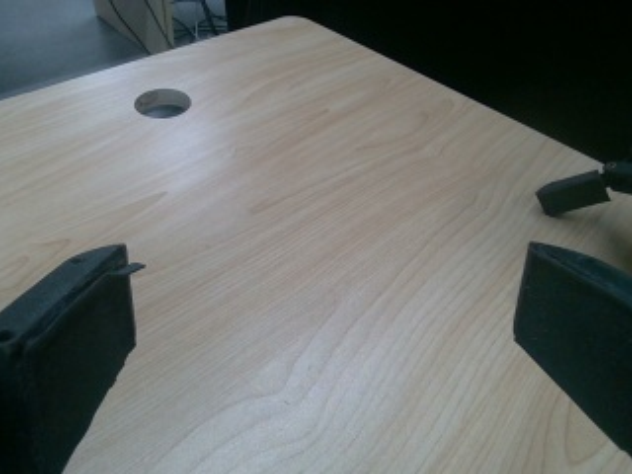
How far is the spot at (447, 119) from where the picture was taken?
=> About 415 mm
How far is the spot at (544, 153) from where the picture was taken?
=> About 398 mm
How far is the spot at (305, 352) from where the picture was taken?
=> About 232 mm
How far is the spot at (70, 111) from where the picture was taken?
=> About 349 mm
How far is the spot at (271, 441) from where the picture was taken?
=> About 199 mm
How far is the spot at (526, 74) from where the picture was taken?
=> About 1006 mm
